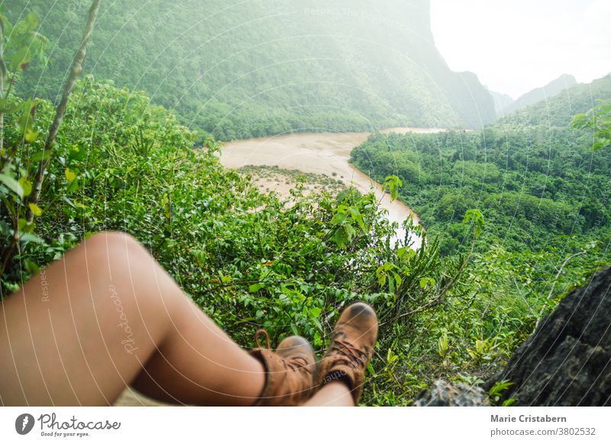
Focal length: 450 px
Prompt: How far into the scene is the brown hiking boot at (350, 349), counting from the camera?
[A] 187.7 inches [B] 88.0 inches [C] 41.2 inches
Response: C

Prompt: Does the width of the brown hiking boot at (350, 349) exceed 9.7 inches?
[A] No [B] Yes
Response: A

